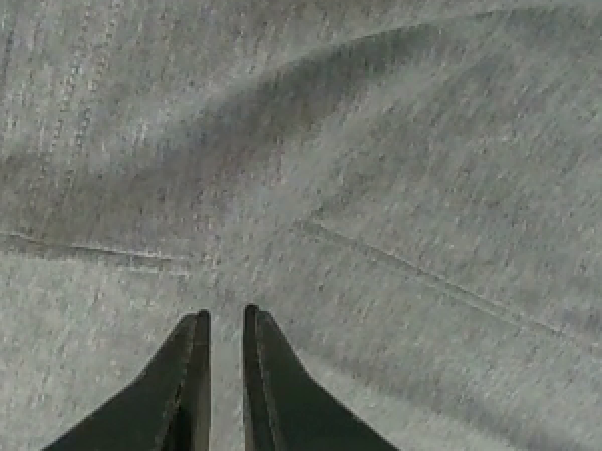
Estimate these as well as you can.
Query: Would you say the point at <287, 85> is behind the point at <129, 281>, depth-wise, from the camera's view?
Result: No.
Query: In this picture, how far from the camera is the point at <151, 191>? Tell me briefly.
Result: It's roughly 19.9 centimetres from the lens.
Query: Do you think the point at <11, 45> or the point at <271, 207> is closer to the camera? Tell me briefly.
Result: I'd say the point at <11, 45>.
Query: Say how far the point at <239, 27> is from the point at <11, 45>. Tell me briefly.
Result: They're about 5.5 centimetres apart.
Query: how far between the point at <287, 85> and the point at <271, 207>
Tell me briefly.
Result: Just about 3.8 centimetres.
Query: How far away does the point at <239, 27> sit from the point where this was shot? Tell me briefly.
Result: Approximately 18.2 centimetres.
